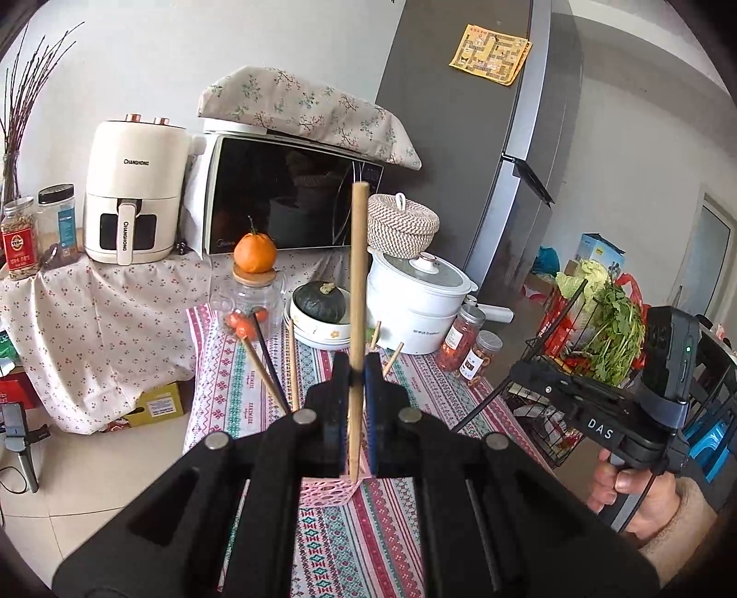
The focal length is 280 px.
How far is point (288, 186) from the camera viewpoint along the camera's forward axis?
571 mm

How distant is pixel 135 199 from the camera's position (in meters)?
0.395

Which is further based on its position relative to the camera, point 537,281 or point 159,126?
point 537,281

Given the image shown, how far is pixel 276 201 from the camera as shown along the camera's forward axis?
571 millimetres

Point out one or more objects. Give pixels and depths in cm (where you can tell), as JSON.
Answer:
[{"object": "pink lattice plastic holder", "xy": [330, 495], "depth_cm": 25.4}, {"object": "table", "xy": [336, 543]}]

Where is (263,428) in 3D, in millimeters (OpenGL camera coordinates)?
(-130, -197, -352)

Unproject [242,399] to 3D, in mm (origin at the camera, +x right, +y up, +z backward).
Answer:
(-173, -168, -387)

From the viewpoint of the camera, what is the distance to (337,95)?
0.498 m

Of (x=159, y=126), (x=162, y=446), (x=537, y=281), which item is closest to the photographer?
(x=159, y=126)

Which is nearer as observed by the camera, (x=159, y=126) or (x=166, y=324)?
(x=159, y=126)

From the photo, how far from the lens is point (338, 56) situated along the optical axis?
731 mm

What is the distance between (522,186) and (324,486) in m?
0.804

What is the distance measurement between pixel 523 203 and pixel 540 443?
2.223 feet

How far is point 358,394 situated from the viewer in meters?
0.121

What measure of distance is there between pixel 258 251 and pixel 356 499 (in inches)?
16.21

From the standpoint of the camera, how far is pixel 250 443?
72mm

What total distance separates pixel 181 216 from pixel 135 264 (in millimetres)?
151

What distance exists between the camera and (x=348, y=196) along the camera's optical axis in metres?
0.699
